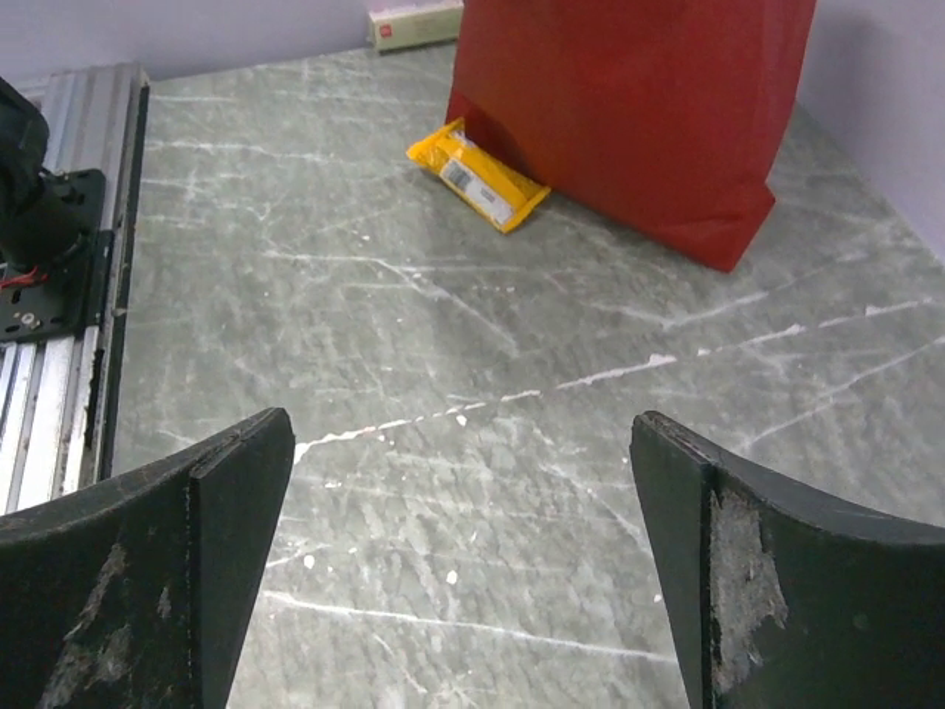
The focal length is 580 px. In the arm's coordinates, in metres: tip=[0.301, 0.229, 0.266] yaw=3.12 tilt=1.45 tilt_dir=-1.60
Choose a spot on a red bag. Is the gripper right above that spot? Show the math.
Red bag: at (641, 107)
Where the gripper would land: (481, 597)
Offset right in the image ≈ 0.112 m
Offset up in the image ≈ 0.289 m
Image right, in the arm's axes = (cos(yaw), sin(yaw)) = (cos(3.12), sin(3.12)) = (-1.000, 0.022)
Image up, in the arm's axes = (-sin(yaw), cos(yaw)) = (-0.022, -1.000)
Move = offset right × image right + offset up × image up = 0.112 × (-1.000, 0.022) + 0.289 × (-0.022, -1.000) = (-0.118, -0.287) m
Goal = tip + move = (0.301, 0.229) + (-0.118, -0.287) = (0.183, -0.058) m
Distance to move = √((-0.118)² + (-0.287)²) = 0.310 m
Lined up (within 0.02 m)? 0.310 ≥ 0.02, so no
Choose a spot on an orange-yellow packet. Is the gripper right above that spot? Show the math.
Orange-yellow packet: at (504, 195)
Where the gripper would land: (481, 597)
Offset right in the image ≈ 0.021 m
Offset up in the image ≈ 0.343 m
Image right, in the arm's axes = (cos(yaw), sin(yaw)) = (cos(3.12), sin(3.12)) = (-1.000, 0.022)
Image up, in the arm's axes = (-sin(yaw), cos(yaw)) = (-0.022, -1.000)
Move = offset right × image right + offset up × image up = 0.021 × (-1.000, 0.022) + 0.343 × (-0.022, -1.000) = (-0.029, -0.343) m
Goal = tip + move = (0.301, 0.229) + (-0.029, -0.343) = (0.272, -0.114) m
Distance to move = √((-0.029)² + (-0.343)²) = 0.344 m
Lined up (within 0.02 m)? 0.344 ≥ 0.02, so no
